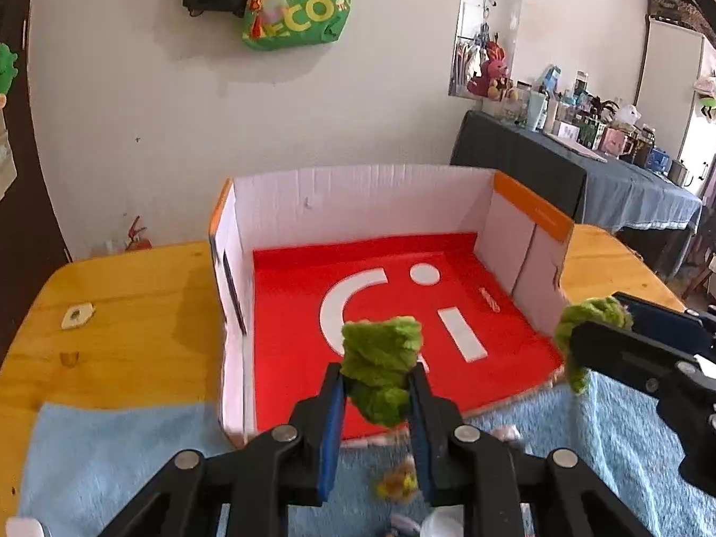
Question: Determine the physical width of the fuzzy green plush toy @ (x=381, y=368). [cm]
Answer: 2.3 centimetres

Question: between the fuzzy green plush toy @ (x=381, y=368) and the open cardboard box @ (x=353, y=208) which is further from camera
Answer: the open cardboard box

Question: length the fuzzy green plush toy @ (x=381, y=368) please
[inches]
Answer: 1.4 inches

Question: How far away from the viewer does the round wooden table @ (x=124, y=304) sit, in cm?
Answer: 28.7 centimetres

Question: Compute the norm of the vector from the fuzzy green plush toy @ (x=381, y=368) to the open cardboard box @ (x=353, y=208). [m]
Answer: 0.243 metres

